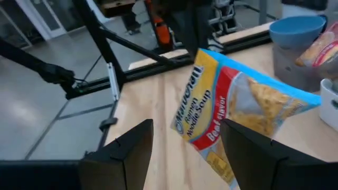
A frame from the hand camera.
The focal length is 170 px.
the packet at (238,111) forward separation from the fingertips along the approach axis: 4.1 centimetres.
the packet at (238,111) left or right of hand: Right.
